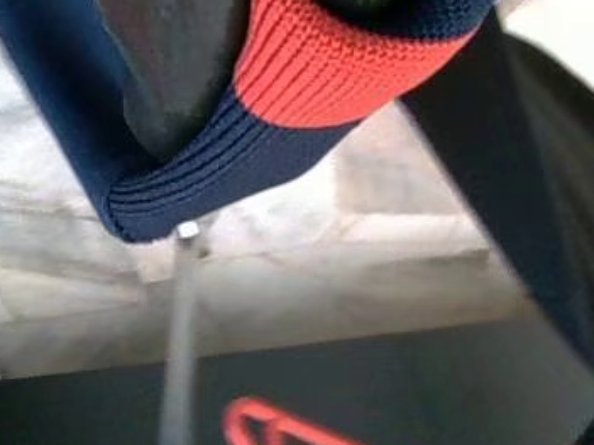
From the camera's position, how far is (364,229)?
1.248m

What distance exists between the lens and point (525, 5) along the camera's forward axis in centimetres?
94.3

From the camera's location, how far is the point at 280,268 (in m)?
1.300

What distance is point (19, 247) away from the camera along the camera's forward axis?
1.173 meters

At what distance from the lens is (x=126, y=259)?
4.077 ft

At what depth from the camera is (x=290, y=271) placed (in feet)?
4.301

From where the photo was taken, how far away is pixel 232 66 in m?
0.065

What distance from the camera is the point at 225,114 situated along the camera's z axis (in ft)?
0.233

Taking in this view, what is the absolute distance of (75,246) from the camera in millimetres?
1193
